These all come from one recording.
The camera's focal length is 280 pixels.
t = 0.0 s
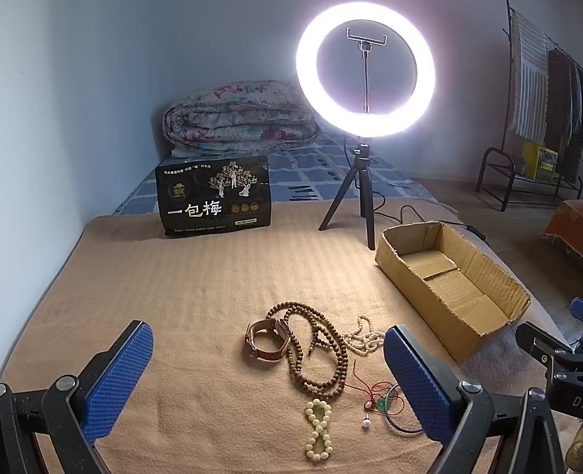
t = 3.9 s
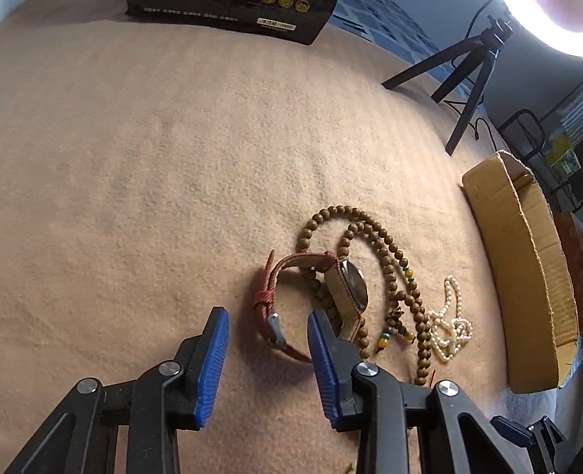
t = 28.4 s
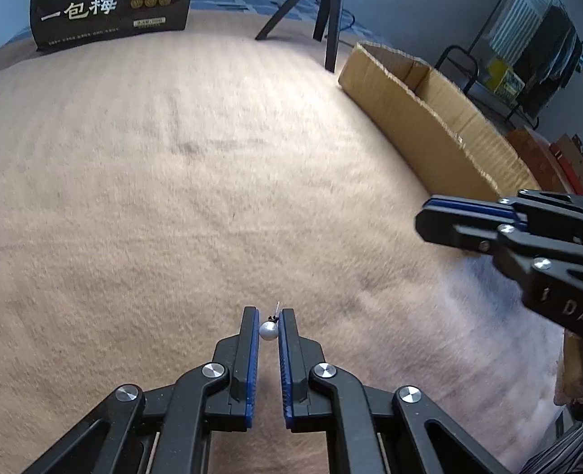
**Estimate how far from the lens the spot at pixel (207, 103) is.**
Estimated at 21.3 cm.

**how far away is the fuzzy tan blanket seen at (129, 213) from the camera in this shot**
Around 14.4 cm.

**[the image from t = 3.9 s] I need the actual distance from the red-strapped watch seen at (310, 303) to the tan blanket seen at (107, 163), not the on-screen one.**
Close to 14.8 cm.

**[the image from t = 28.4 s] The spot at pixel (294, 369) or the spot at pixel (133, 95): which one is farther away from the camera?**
The spot at pixel (133, 95), it's more distant.

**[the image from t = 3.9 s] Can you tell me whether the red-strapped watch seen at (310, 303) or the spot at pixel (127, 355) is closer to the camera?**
Looks like the spot at pixel (127, 355).

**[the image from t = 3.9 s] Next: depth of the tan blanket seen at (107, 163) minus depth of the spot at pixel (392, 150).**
I'd say -10.8 cm.

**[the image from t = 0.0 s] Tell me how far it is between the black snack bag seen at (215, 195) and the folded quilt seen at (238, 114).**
Estimated: 73.5 cm.

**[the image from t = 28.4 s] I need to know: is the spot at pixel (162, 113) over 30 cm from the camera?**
nope

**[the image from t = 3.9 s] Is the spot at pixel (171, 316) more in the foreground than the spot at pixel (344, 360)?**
nope

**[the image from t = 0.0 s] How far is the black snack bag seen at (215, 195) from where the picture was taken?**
Roughly 55.3 cm.

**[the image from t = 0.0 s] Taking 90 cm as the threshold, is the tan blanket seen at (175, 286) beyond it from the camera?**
nope

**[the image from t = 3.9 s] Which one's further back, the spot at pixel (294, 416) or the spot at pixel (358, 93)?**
The spot at pixel (358, 93), I'd say.

